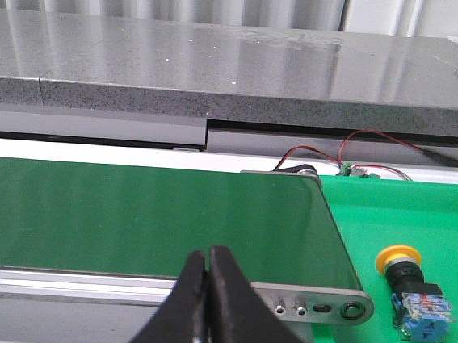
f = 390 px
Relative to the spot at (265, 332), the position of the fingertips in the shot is higher.
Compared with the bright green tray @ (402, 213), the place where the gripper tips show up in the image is lower.
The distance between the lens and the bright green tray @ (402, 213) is 16.9 inches.
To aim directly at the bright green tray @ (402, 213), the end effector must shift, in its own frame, down.
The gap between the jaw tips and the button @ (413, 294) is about 9.4 inches.
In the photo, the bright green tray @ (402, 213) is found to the right of the gripper.
